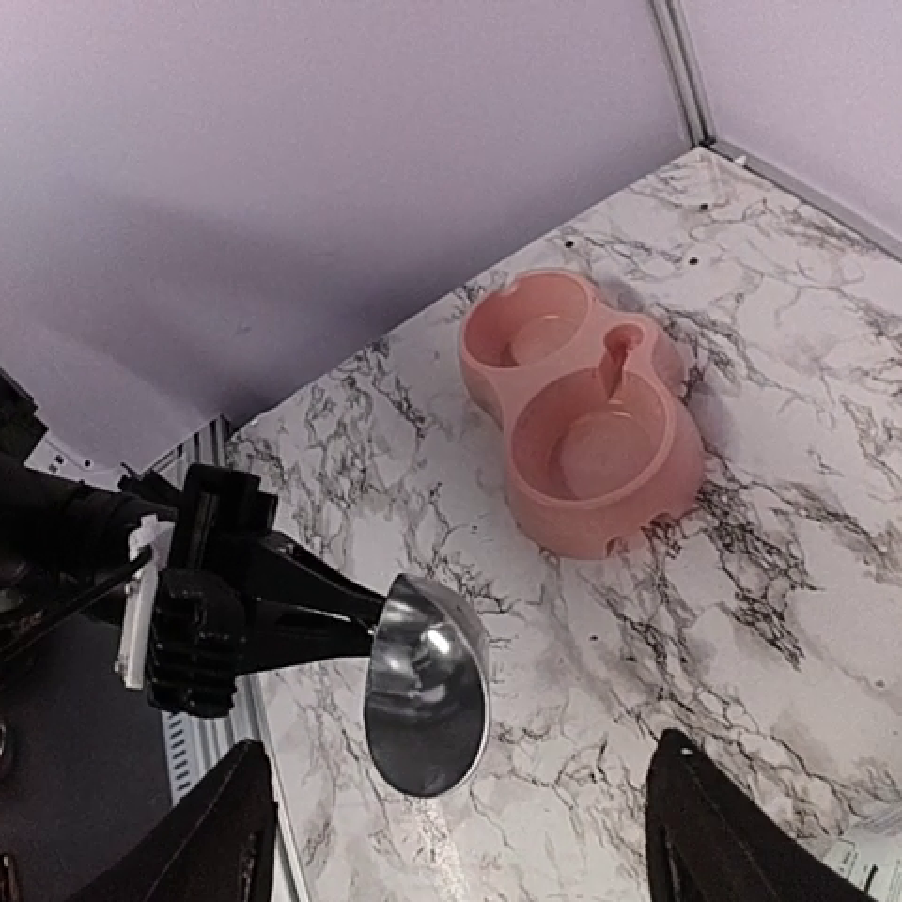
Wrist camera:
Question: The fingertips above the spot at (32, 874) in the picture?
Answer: yes

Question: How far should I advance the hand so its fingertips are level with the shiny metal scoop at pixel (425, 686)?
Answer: 11.4 cm

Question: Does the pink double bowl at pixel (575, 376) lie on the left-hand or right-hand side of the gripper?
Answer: right

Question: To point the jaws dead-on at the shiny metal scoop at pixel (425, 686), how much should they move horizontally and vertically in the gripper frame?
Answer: left 1.1 cm; down 10.2 cm

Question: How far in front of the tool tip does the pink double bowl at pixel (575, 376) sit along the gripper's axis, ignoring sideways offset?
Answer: 42.9 cm

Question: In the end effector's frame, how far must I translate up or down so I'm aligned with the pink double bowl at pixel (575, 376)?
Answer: down 8.9 cm

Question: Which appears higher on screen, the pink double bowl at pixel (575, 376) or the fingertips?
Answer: the pink double bowl at pixel (575, 376)

